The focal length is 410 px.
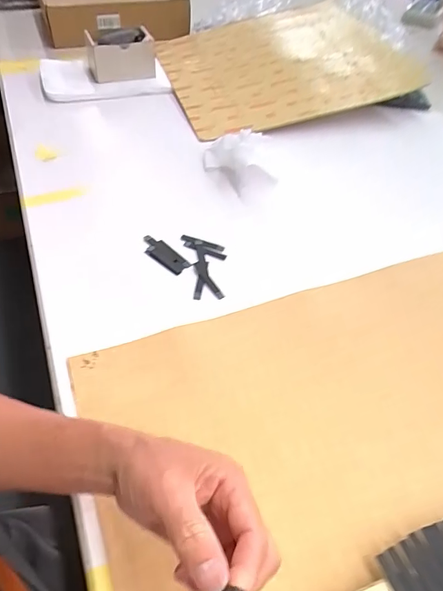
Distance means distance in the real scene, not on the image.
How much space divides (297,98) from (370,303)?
0.460 metres

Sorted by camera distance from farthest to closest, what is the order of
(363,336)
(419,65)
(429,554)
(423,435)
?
(419,65) > (363,336) > (423,435) > (429,554)

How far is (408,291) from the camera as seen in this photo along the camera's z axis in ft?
1.588

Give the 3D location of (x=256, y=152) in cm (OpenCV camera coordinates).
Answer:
(5.2, -21.5, 61.8)

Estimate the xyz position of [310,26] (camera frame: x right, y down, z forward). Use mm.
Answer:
(183, -554, 859)

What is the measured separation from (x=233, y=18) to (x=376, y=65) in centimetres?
36.0

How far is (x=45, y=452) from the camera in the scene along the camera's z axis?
0.282 m

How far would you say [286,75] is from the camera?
77.2 centimetres

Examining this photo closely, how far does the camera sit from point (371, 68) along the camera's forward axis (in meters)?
0.770

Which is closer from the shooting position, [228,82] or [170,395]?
[170,395]

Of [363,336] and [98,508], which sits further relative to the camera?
[363,336]

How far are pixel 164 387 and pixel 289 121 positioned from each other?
1.724ft

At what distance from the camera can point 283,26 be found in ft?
2.820

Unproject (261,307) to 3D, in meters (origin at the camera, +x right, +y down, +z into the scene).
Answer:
(0.046, 0.014, 0.466)

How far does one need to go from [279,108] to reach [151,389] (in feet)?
1.870

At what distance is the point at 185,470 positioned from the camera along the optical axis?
243 millimetres

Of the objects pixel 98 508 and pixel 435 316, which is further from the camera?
pixel 435 316

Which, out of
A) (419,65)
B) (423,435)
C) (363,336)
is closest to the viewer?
(423,435)

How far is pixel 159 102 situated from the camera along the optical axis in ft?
2.556

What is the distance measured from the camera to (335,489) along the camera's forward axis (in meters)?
0.346

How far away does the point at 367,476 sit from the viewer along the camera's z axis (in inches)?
13.90

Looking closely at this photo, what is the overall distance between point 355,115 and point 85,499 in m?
0.715
